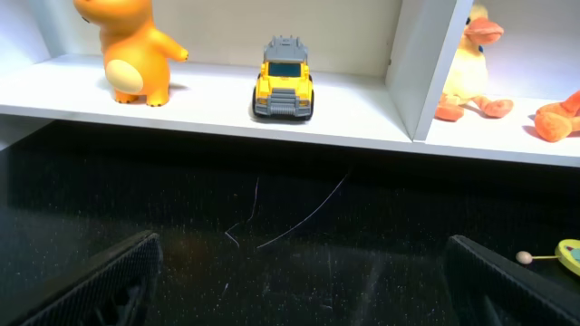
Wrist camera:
### Which edge should a side-to-side scan start from, left or right, if the orange toy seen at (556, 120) is meant to come after the soft plush duckling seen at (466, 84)?
left

### Would pushing the soft plush duckling away from the toy truck send it rightward in this image?
yes

### Starting your eye at the toy truck in the image and moving it to the orange toy, does your gaze move right or left?
right

